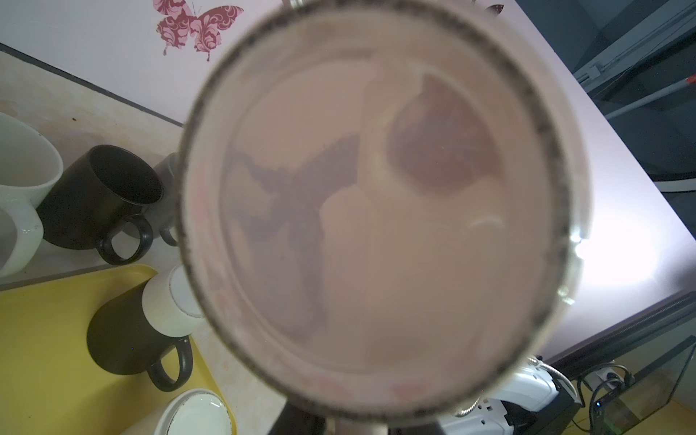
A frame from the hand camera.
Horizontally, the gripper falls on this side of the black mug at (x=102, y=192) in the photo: right
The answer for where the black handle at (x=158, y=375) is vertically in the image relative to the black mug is down.
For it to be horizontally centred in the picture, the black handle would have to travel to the right.
